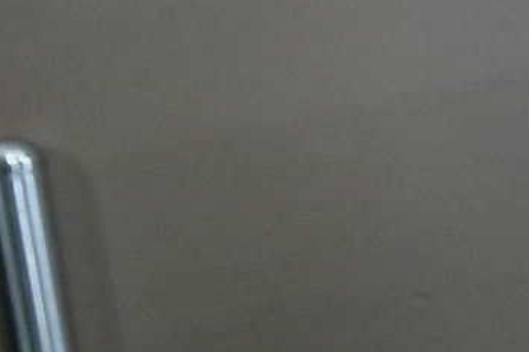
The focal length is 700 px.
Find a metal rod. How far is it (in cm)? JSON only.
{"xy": [9, 163], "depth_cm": 25.3}
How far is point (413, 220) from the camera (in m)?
0.262
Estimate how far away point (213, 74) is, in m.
0.262
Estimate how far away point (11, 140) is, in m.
0.267
